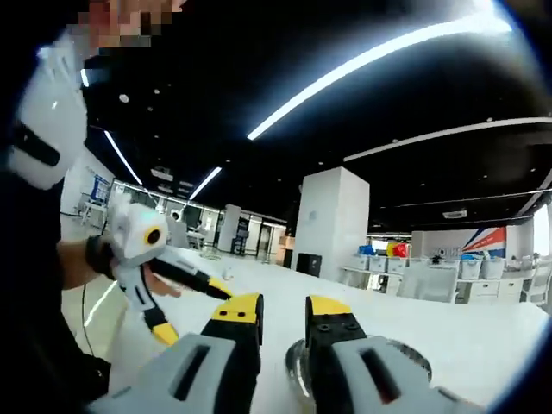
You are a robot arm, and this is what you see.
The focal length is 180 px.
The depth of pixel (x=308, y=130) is 2.6 metres.
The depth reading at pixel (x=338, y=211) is 2.9 metres.
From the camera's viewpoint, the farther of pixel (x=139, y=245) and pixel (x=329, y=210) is pixel (x=329, y=210).
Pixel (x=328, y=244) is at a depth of 2.8 metres.
